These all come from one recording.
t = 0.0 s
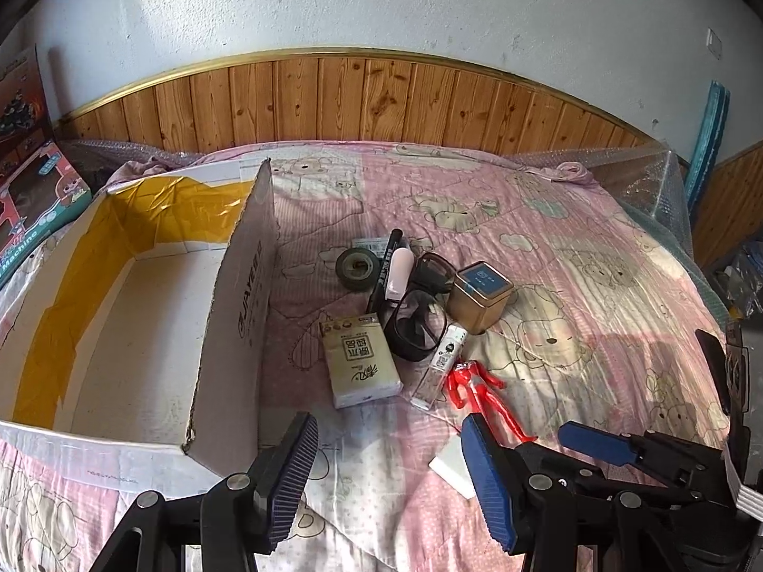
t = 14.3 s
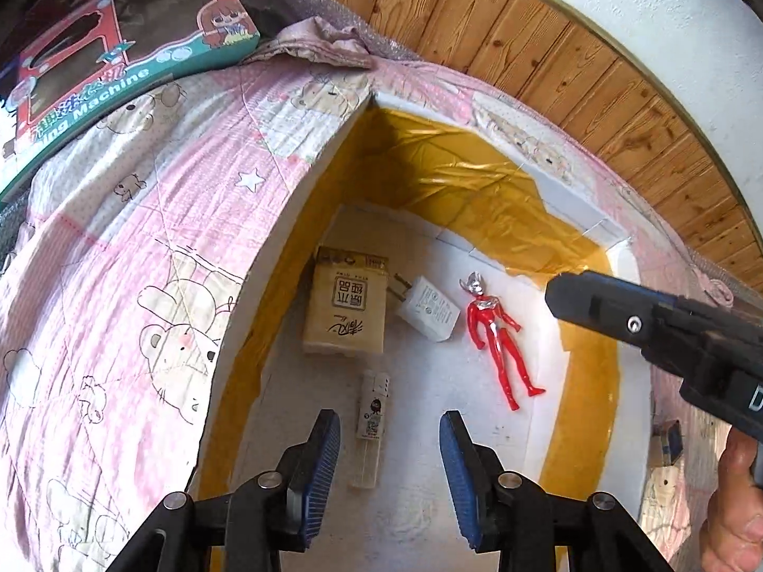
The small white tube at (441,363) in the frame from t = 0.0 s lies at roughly 278 mm from the camera.
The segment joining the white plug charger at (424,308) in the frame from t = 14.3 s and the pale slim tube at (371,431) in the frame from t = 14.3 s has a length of 97 mm.
